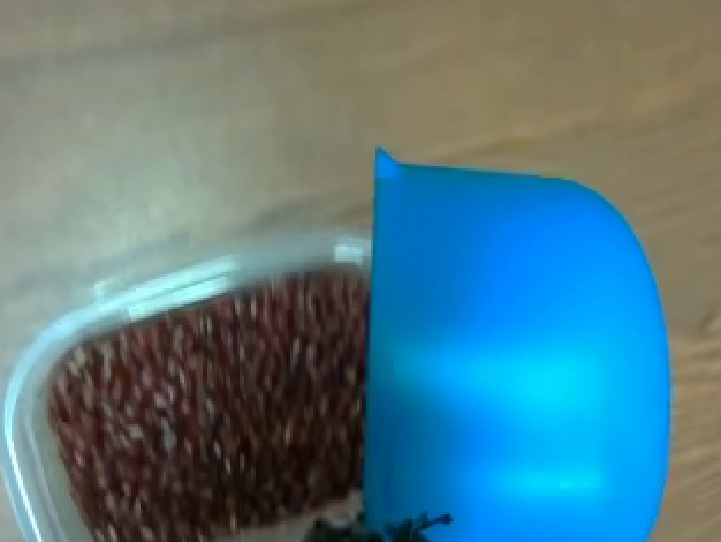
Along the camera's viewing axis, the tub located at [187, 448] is 29.0 cm out.
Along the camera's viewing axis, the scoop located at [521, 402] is 10.4 cm out.
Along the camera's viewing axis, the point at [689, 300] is 38.9 cm out.
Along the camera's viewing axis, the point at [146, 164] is 33.0 cm out.
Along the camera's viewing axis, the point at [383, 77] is 36.1 cm out.
